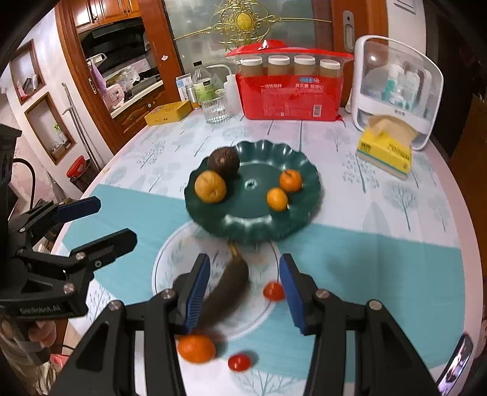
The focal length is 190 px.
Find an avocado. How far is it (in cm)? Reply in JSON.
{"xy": [224, 160], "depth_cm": 30.8}
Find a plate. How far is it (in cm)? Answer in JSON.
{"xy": [244, 217], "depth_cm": 30.0}
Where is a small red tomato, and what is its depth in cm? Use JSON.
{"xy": [273, 290], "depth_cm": 20.8}
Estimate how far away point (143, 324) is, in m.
0.060
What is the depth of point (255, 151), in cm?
38.4
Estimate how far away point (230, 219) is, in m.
0.302
